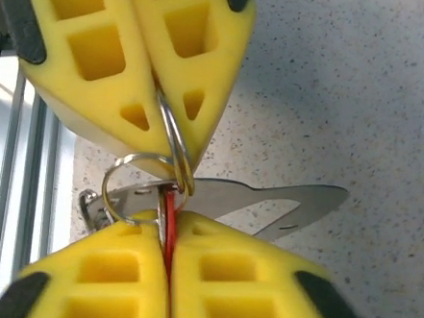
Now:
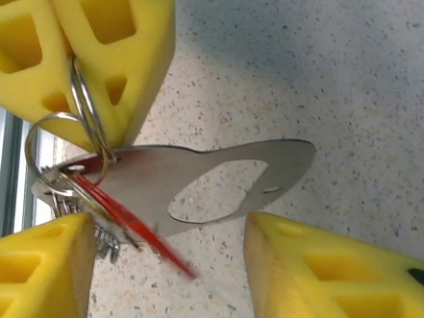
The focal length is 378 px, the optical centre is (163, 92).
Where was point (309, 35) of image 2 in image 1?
[314, 69]
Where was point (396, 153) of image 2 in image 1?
[395, 183]
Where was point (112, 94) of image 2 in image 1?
moved
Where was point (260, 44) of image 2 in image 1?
[268, 76]
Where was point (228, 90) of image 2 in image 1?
[238, 118]
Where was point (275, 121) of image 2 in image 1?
[282, 149]
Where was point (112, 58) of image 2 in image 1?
moved
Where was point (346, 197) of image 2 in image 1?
[348, 223]
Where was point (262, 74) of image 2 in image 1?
[271, 104]
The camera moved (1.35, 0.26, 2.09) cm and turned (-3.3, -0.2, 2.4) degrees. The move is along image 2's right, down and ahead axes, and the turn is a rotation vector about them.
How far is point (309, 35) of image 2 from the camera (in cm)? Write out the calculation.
Match in image 1: (314, 69)
Lens distortion: small
Without the rotation = (314, 69) rotated by (3.3, 0.2, -2.4) degrees = (315, 41)
Shift in x = 315 − 309 = 6 px, too small to triangulate
Depth by eye ≈ 30.8 cm
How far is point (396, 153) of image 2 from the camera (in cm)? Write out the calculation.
Match in image 1: (395, 183)
Lens distortion: small
Without the rotation = (395, 183) rotated by (3.3, 0.2, -2.4) degrees = (397, 151)
Shift in y = 151 − 153 = -2 px, too small to triangulate
Depth by eye ≈ 25.8 cm
